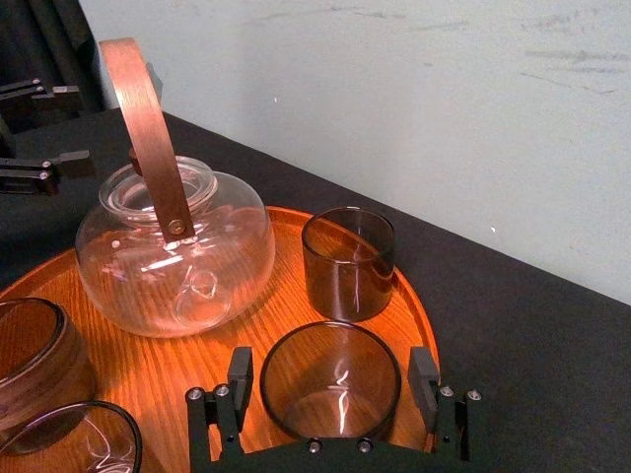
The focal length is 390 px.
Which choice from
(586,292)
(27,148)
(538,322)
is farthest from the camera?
(27,148)

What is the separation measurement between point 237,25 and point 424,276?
37.9cm

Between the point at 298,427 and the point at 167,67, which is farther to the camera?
the point at 167,67

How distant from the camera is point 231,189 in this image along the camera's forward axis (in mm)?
286

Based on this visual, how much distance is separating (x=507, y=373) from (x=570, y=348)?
2.05 inches

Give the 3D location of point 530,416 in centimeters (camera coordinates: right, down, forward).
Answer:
(12.3, 10.1, 22.3)

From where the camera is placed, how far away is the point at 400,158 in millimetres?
388

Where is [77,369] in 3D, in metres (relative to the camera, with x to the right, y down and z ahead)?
(-0.137, 0.072, 0.219)

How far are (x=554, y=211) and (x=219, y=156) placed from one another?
414 millimetres

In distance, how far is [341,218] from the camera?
29.6 cm

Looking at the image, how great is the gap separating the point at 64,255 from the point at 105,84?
69.5cm

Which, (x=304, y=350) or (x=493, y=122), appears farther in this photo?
(x=493, y=122)

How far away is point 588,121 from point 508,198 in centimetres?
8.3

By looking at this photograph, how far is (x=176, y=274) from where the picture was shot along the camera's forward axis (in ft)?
0.789

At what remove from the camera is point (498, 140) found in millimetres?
311

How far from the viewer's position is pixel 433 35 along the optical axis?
31.0 cm

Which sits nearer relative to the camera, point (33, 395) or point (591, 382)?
point (33, 395)

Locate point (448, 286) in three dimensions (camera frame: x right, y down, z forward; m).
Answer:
(0.105, 0.035, 0.312)

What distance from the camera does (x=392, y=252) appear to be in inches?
10.48

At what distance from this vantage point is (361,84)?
38.2cm

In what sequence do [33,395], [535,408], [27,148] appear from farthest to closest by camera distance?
[27,148], [535,408], [33,395]

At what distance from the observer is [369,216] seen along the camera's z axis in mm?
288

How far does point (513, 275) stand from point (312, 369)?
0.635ft
